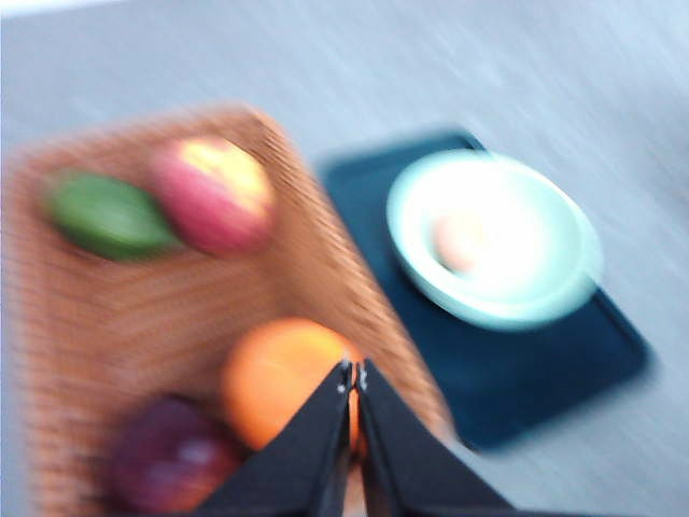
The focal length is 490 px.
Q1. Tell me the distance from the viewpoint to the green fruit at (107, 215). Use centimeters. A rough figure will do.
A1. It's about 32 centimeters away.

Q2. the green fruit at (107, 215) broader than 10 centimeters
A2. no

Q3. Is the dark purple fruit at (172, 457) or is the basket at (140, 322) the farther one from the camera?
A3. Probably the basket.

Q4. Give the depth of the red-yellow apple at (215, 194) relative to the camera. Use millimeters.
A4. Looks like 319 millimeters.

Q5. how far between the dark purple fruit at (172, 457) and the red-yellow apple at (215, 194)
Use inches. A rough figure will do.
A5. About 6 inches.

